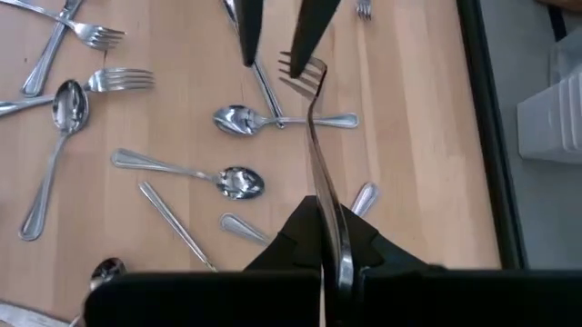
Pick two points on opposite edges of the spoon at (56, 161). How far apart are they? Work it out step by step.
Real size: about 17.4 cm
Edges: (37, 237), (77, 83)
Size in the image = sqrt((77 - 37)^2 + (237 - 83)^2) = 159 px
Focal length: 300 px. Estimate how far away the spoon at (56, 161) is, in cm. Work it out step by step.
Distance from the camera = focal length * real size / size in the image = 300 * 17.4 / 159 = 32.8 cm
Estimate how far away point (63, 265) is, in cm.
31.7
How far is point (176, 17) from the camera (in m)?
0.379
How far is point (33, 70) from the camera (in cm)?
34.5
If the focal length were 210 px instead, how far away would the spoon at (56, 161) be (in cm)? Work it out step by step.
Distance from the camera = focal length * real size / size in the image = 210 * 17.4 / 159 = 23.0 cm
